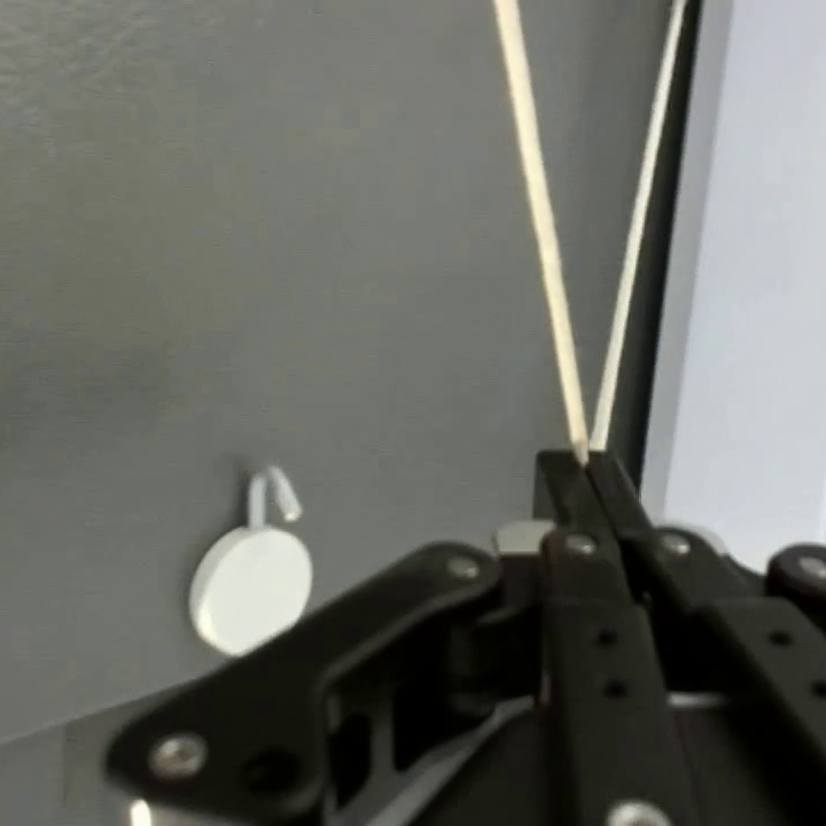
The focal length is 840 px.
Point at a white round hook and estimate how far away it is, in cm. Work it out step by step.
Location: (251, 591)
Edges: (216, 648), (300, 505)
Apparent size = √((300 - 216)² + (648 - 505)²) = 166 px
Physical size ≈ 4.2 cm
Distance = focal length · physical size / apparent size = 840 · 4.2 / 166 = 21.3 cm
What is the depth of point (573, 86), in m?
0.29
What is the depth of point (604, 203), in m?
0.31
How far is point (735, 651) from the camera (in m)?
0.10
